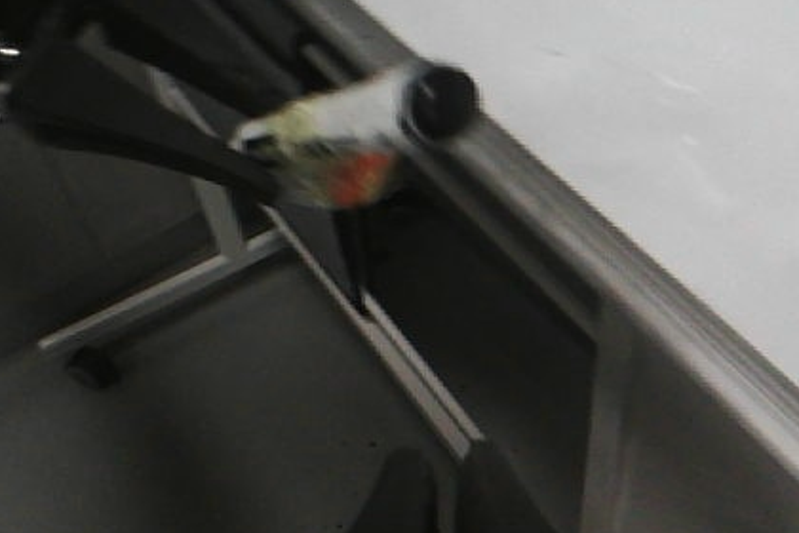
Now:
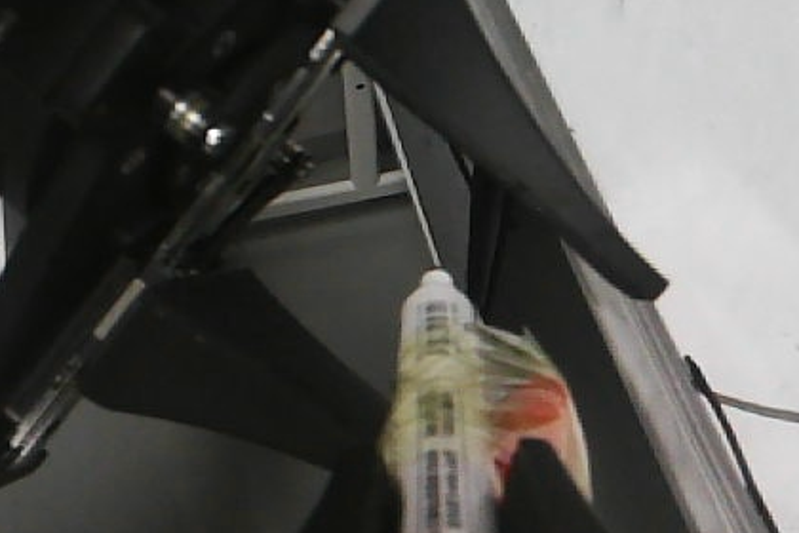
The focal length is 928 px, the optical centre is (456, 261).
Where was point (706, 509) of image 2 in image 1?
[530, 189]
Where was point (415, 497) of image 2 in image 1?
moved
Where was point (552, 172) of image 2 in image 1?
moved
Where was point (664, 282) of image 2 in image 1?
moved
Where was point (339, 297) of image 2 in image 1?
[244, 366]
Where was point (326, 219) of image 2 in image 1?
[210, 300]
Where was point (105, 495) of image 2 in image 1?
out of view
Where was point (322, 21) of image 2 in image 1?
moved
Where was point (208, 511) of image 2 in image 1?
out of view
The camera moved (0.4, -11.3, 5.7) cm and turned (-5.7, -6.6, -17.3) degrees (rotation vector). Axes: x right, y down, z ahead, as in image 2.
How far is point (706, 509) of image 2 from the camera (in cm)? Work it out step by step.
In image 1: (530, 189)
Lens distortion: small
Without the rotation = (530, 189) rotated by (5.7, 6.6, 17.3) degrees = (672, 137)
Disparity in y = 137 - 509 = -372 px
Pixels from centre = 137 - 261 = -124 px
Depth = (focal length × move down - pixels from centre × move ahead) / disparity = (928 × (-11.3) - (-124) × 5.7) / (-372) = (-10486.4 - (-706.8)) / (-372) = -9779.6 / (-372) = 26.3 cm
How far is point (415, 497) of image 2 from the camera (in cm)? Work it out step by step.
In image 1: it moved, so can't triangulate
Depth by eye ≈ 10.2 cm
